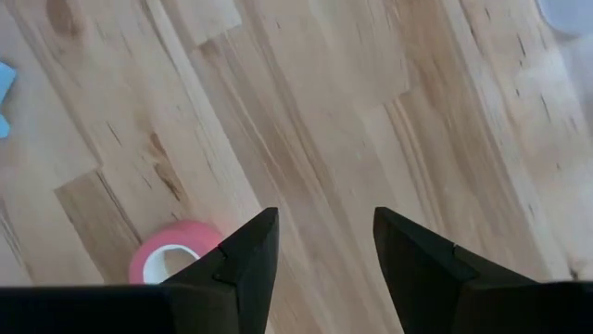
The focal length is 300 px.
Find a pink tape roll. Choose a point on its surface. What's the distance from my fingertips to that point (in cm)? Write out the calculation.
Where the fingertips would meet: at (331, 218), depth ≈ 10.9 cm
Pink tape roll: at (190, 237), depth ≈ 19.6 cm
Ahead = object depth - fingertip depth = 19.6 - 10.9 = 8.7 cm
Right of the fingertips ≈ -8.4 cm
Down from the fingertips ≈ 2.7 cm
Straight-line distance = sqrt(ahead^2 + right^2 + down^2) = sqrt(8.7^2 + (-8.4)^2 + 2.7^2) = 12.4 cm
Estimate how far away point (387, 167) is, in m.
0.206
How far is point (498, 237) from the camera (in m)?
0.209
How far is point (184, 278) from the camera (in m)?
0.059
